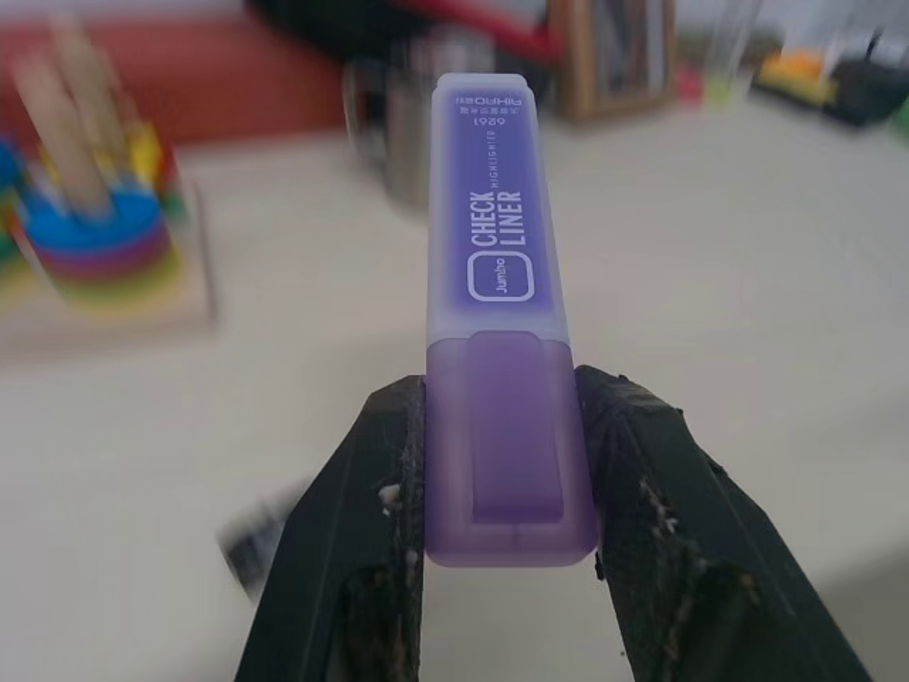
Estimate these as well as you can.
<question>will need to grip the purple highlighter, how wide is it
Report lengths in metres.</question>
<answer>0.027 meters.</answer>
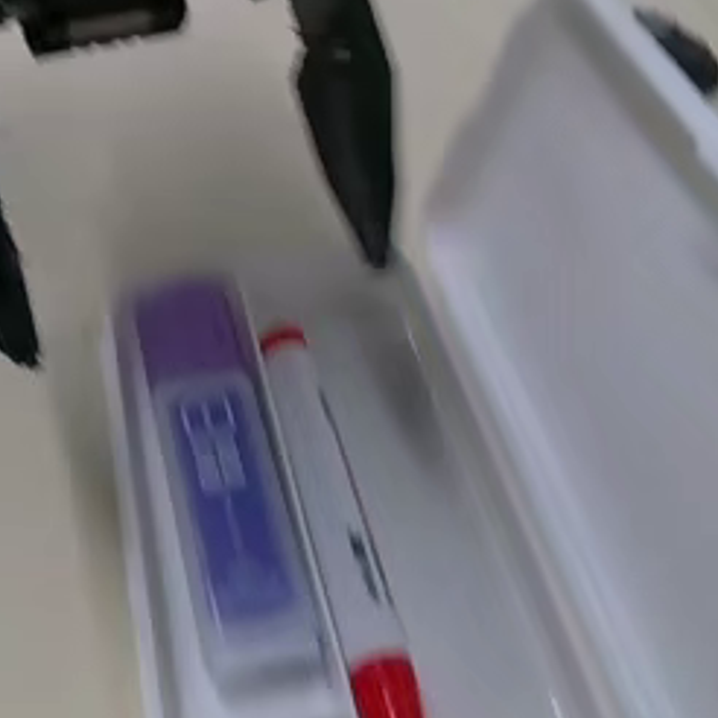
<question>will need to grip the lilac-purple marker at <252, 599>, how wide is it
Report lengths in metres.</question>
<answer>0.025 meters.</answer>
